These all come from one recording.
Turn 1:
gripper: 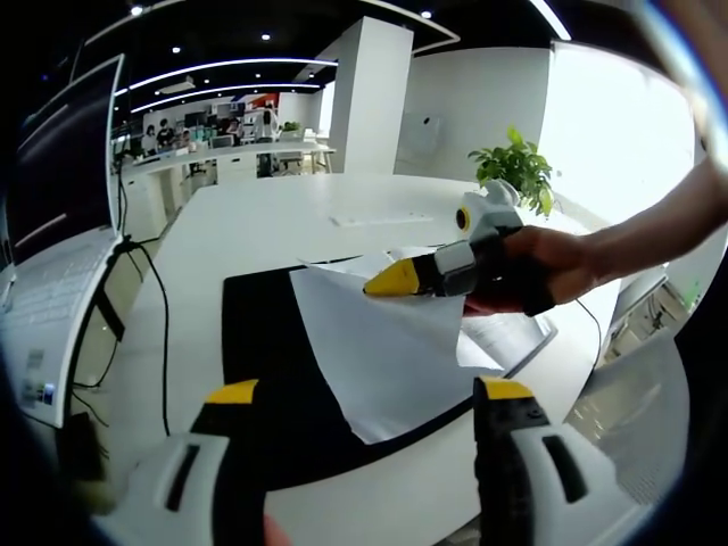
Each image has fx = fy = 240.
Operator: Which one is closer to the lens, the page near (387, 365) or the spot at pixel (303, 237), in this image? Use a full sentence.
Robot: Of the page near (387, 365) and the spot at pixel (303, 237), nearest the camera position is the page near (387, 365).
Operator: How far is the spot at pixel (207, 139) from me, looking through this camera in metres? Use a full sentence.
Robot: In camera coordinates, the spot at pixel (207, 139) has a depth of 3.48 m.
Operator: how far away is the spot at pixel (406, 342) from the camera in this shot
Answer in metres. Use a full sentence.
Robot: The spot at pixel (406, 342) appears at a camera distance of 0.28 m.
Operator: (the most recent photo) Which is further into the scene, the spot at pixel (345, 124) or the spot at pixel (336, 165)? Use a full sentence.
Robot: Of the spot at pixel (345, 124) and the spot at pixel (336, 165), the more remote from the camera is the spot at pixel (336, 165).
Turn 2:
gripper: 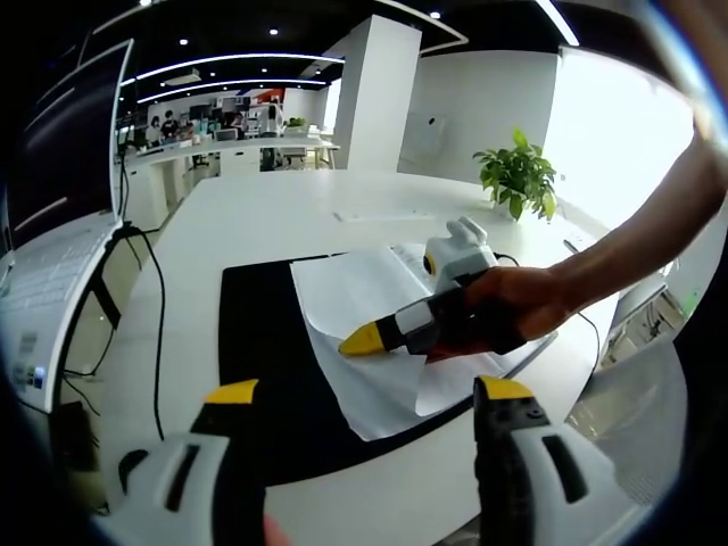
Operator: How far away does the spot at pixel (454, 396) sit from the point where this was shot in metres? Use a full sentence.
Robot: Measured from the camera, the spot at pixel (454, 396) is 0.22 m away.
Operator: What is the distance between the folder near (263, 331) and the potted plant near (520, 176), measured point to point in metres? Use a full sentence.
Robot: Measured in 3D, the distance from the folder near (263, 331) to the potted plant near (520, 176) is 0.94 m.
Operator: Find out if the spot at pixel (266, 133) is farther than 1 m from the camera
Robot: Yes.
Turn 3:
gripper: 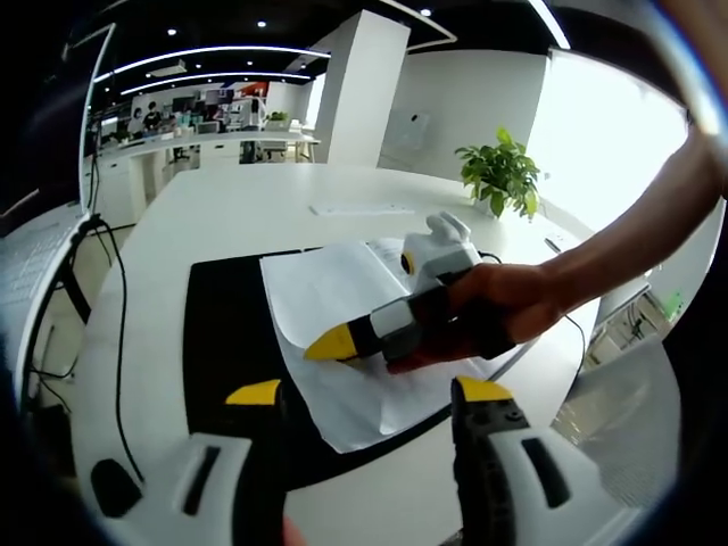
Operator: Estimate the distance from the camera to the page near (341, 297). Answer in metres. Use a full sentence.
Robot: Measured from the camera, the page near (341, 297) is 0.31 m away.
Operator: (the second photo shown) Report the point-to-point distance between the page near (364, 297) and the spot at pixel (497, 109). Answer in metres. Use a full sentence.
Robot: Going straight from the page near (364, 297) to the spot at pixel (497, 109) covers 3.03 m.
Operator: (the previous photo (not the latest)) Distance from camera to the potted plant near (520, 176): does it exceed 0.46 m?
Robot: Yes.
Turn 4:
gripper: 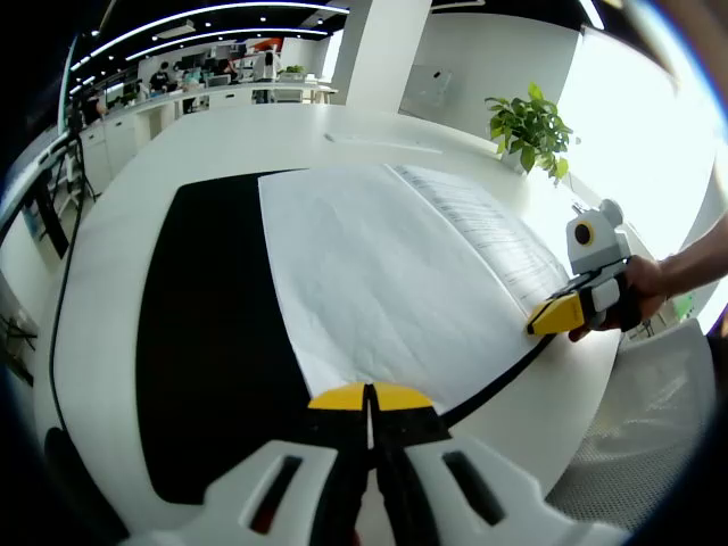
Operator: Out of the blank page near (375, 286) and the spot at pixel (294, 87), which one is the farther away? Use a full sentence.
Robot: Between the blank page near (375, 286) and the spot at pixel (294, 87), the object deeper in the scene is the spot at pixel (294, 87).
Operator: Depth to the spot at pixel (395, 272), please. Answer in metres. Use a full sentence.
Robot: From where the picture was taken, the spot at pixel (395, 272) is about 0.19 m away.
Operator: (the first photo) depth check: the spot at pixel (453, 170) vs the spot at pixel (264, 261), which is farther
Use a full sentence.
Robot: Of the spot at pixel (453, 170) and the spot at pixel (264, 261), the camera is farther from the spot at pixel (453, 170).
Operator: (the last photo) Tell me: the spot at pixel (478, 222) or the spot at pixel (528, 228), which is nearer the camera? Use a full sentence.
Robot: Of the spot at pixel (478, 222) and the spot at pixel (528, 228), nearest the camera position is the spot at pixel (478, 222).
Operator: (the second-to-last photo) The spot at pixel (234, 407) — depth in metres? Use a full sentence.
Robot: The spot at pixel (234, 407) is at a depth of 0.07 m.
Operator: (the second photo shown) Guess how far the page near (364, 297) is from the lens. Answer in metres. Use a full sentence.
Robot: The range from the camera to the page near (364, 297) is 0.33 m.
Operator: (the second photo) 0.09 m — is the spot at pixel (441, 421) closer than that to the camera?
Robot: No.
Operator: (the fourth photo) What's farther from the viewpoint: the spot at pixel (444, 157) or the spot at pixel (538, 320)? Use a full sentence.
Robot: Of the spot at pixel (444, 157) and the spot at pixel (538, 320), the more remote from the camera is the spot at pixel (444, 157).
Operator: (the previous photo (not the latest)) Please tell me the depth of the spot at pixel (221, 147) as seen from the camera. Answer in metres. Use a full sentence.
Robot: In camera coordinates, the spot at pixel (221, 147) has a depth of 1.67 m.
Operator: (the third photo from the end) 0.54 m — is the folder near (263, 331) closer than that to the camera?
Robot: Yes.
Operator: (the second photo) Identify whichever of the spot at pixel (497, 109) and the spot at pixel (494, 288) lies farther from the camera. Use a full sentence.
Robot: Of the spot at pixel (497, 109) and the spot at pixel (494, 288), the one sitting further away is the spot at pixel (497, 109).
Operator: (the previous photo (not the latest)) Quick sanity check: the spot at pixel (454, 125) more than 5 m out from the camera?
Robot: No.
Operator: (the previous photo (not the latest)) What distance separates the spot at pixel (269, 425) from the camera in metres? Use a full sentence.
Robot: The range from the camera to the spot at pixel (269, 425) is 0.07 m.
